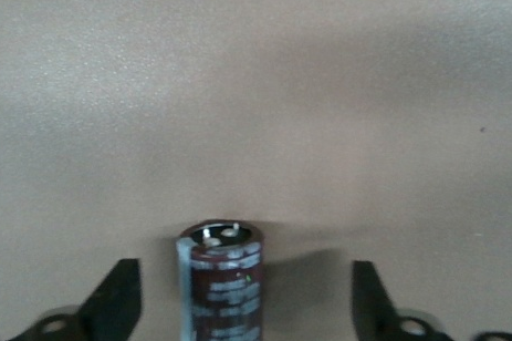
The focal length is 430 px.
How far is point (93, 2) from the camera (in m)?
0.158
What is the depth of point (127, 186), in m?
0.167
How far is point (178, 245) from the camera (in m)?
0.144
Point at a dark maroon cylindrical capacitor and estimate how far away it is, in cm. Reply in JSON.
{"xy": [221, 313], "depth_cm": 13.9}
